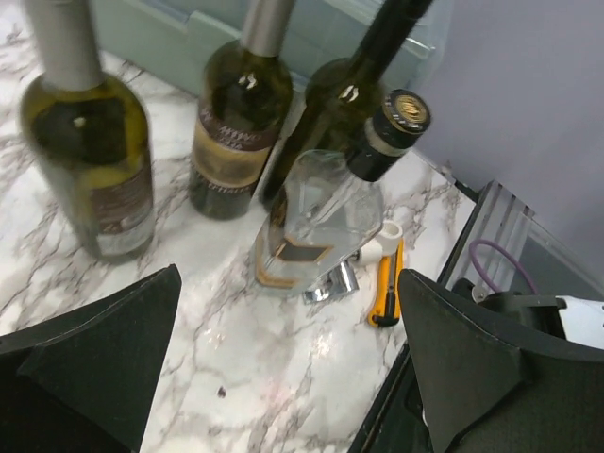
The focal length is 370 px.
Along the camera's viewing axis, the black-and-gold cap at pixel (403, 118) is 19.0 cm out.
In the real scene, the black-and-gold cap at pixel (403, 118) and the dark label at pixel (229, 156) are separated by 17.1 cm, point to point.
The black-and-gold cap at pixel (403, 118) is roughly 2.6 cm across.
